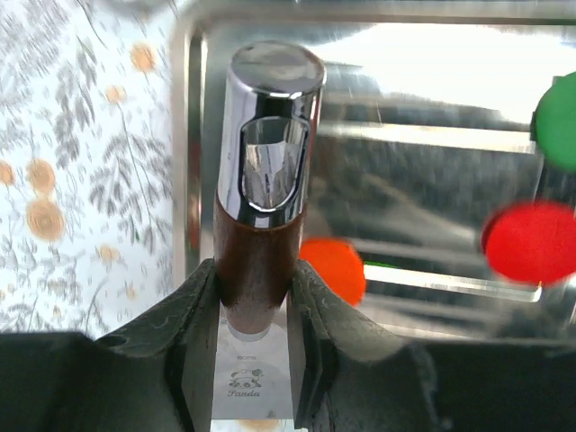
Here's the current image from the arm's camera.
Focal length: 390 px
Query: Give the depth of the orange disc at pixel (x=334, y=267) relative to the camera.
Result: Looks like 30.5 cm.
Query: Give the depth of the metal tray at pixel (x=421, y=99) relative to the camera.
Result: Looks like 27.2 cm.
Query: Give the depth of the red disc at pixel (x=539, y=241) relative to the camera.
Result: Looks like 27.5 cm.
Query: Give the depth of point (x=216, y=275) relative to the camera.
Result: Looks like 12.0 cm.
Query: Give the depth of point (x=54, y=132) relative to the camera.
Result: Looks like 31.8 cm.
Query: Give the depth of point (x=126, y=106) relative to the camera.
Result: Looks like 30.3 cm.
